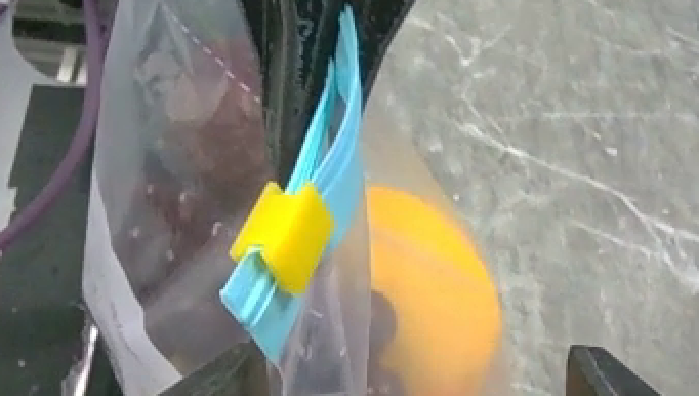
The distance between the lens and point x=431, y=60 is 22in.
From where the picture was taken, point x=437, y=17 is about 22in away.
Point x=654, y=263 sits 20in from the camera.
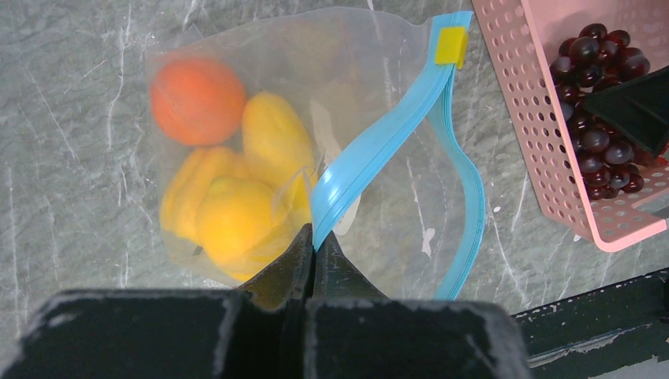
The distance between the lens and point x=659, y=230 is 12in.
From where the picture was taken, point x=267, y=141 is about 11in away.
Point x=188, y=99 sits 11in from the camera.
